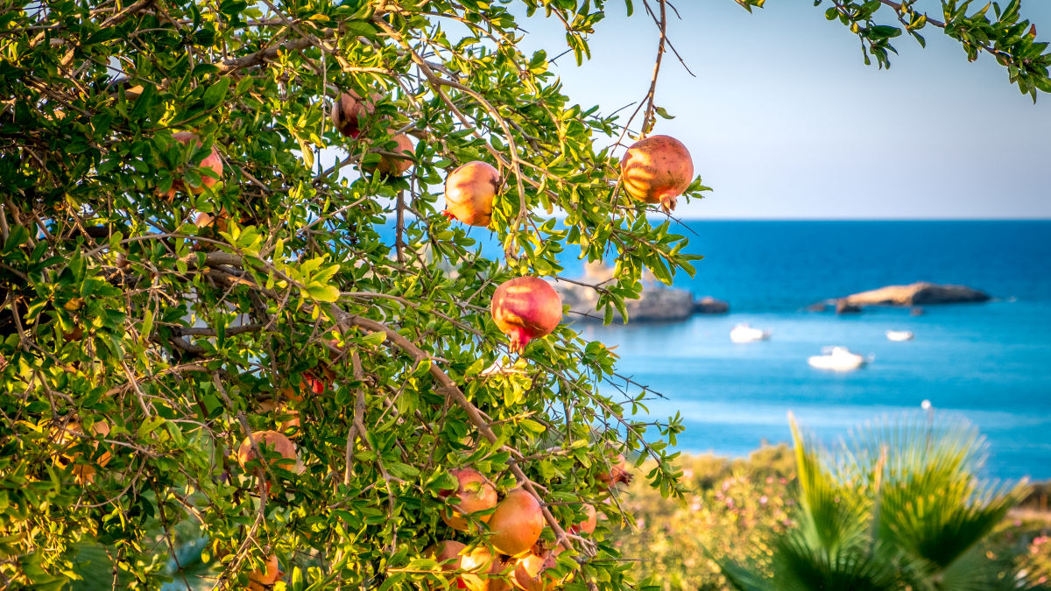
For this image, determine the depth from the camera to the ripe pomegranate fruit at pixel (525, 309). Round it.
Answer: That's 1.5 m.
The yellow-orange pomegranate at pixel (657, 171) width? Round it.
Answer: The yellow-orange pomegranate at pixel (657, 171): about 0.1 m.
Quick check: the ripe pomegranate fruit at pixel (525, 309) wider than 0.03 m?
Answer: yes
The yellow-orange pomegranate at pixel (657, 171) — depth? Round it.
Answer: About 1.5 m.
